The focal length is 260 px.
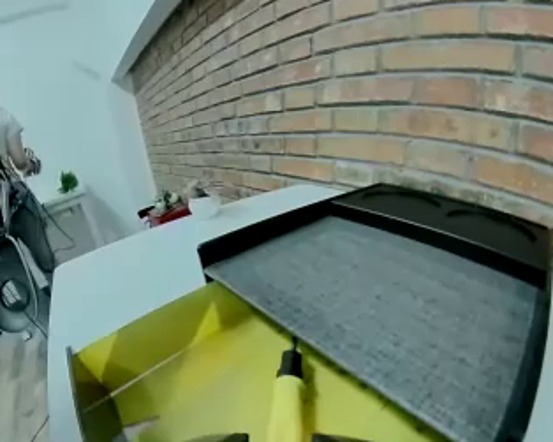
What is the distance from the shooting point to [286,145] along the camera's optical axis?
75.0cm

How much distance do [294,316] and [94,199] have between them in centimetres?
228.4

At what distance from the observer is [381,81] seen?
493mm

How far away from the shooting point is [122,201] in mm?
2005

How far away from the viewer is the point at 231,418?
0.127 m

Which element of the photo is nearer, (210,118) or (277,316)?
(277,316)

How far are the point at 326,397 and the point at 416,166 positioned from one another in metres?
0.462

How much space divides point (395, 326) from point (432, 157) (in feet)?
1.410

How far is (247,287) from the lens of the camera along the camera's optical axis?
16.0 cm

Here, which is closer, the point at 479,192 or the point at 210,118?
the point at 479,192

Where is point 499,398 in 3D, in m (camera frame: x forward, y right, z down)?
(0.070, 0.090, 0.063)

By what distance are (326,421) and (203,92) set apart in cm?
114.3

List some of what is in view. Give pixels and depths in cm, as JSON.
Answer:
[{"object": "yellow container", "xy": [148, 360], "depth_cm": 16.3}]

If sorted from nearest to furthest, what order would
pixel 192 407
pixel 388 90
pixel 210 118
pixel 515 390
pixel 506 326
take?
pixel 515 390
pixel 506 326
pixel 192 407
pixel 388 90
pixel 210 118

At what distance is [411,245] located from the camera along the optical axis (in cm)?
19.7

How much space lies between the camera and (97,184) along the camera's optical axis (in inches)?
74.35

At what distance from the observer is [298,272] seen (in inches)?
6.81

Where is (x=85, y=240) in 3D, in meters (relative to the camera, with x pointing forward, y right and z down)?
(1.554, -1.242, 0.058)
